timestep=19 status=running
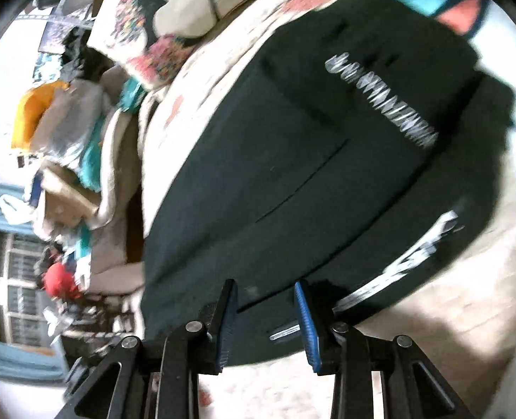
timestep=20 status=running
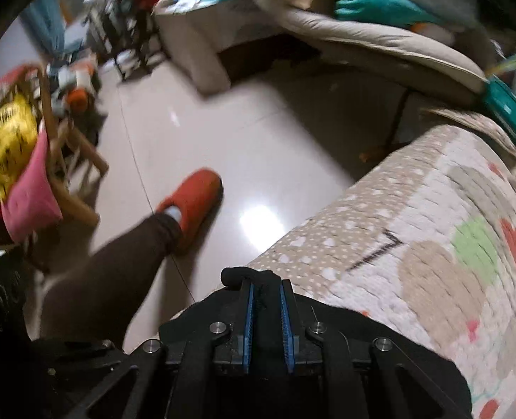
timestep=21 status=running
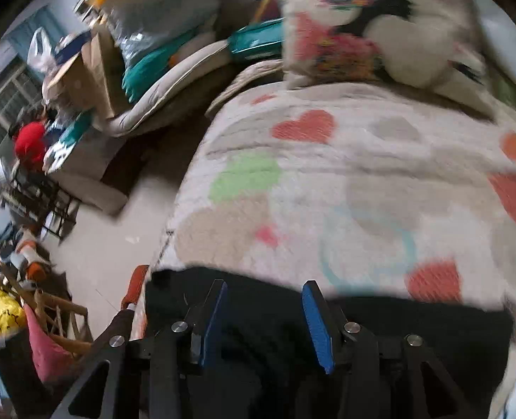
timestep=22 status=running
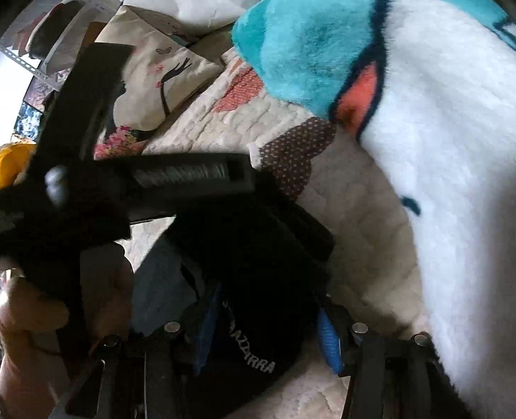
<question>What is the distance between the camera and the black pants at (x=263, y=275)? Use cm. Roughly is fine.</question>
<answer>roughly 11 centimetres</answer>
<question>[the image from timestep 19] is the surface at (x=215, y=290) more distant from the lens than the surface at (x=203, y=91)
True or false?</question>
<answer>false</answer>
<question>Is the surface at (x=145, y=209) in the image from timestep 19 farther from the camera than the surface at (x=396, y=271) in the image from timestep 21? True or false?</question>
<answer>true</answer>
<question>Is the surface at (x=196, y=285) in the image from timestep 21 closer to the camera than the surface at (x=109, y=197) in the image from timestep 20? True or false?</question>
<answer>true</answer>
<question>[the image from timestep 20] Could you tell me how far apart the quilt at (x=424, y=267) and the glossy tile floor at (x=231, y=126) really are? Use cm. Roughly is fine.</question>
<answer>roughly 76 centimetres</answer>
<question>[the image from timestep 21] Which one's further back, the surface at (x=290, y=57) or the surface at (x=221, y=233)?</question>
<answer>the surface at (x=290, y=57)</answer>
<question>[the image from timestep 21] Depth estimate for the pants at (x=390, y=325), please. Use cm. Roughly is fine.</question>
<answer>roughly 13 centimetres</answer>
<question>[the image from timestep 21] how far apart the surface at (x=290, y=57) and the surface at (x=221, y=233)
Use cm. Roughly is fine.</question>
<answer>roughly 32 centimetres</answer>
